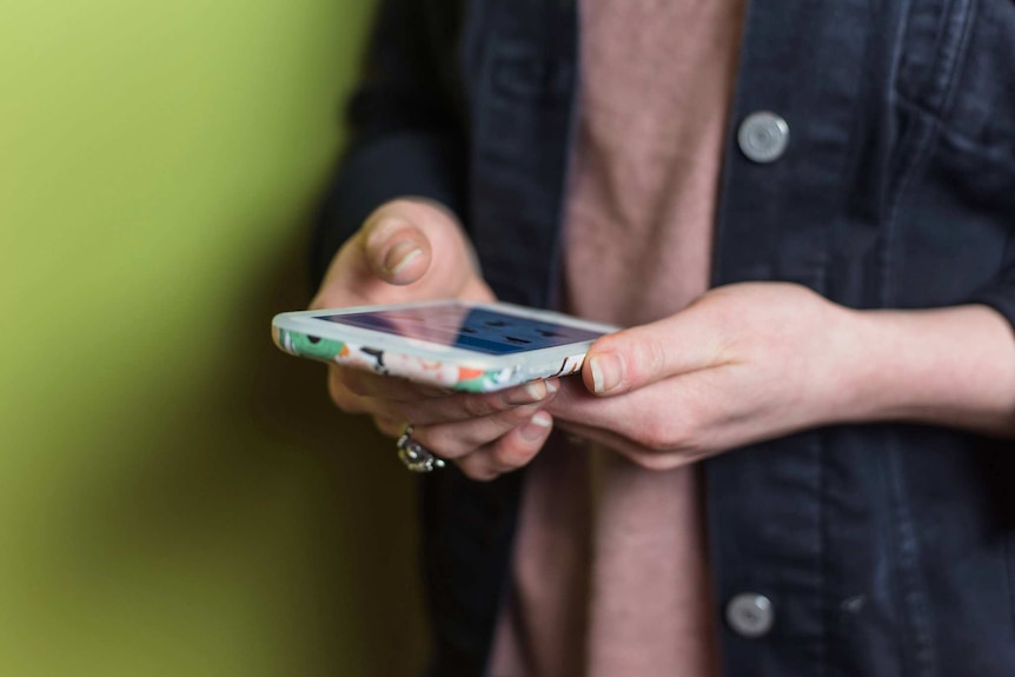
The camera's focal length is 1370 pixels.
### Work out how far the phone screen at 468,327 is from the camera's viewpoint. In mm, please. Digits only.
541

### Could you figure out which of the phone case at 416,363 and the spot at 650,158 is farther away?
spot at 650,158

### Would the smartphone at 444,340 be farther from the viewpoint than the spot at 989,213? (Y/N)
N

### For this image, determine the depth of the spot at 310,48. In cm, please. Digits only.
73.2

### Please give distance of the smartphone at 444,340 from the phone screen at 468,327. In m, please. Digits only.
0.046

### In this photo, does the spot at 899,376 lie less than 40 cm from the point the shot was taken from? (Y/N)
N

